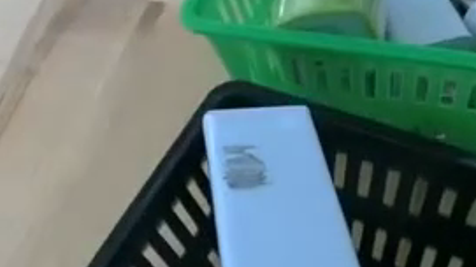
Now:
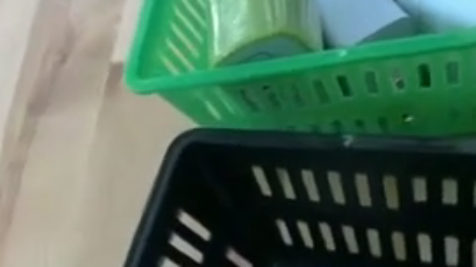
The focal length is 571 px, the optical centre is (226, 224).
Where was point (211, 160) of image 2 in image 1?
hidden
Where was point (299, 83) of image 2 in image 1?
[353, 68]
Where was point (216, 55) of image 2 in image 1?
[279, 16]
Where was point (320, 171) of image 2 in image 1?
[355, 157]
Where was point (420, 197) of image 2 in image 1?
[444, 210]
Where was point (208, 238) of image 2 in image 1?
hidden
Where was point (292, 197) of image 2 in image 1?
hidden
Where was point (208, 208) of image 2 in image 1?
hidden
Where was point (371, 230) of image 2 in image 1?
[381, 231]
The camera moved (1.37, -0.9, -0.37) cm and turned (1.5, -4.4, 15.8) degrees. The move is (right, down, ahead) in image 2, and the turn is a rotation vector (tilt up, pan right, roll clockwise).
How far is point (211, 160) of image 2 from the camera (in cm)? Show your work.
Same point in image 1: hidden, so can't triangulate
Depth by eye ~ 15.3 cm
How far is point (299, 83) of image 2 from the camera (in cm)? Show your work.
Same point in image 1: (353, 68)
Lens distortion: small
Corrected for the turn = (353, 68) rotated by (-1.5, 4.4, -15.8) degrees = (352, 46)
Parallax in x = 352 - 299 = 53 px
Pixels from centre = 352 - 226 = 126 px
Depth = (focal length * move right - pixels from centre * move ahead) / parallax = (571 * 1.37 - 126 * (-0.37)) / 53 = (782.27 - (-46.62)) / 53 = 828.89 / 53 = 15.6 cm
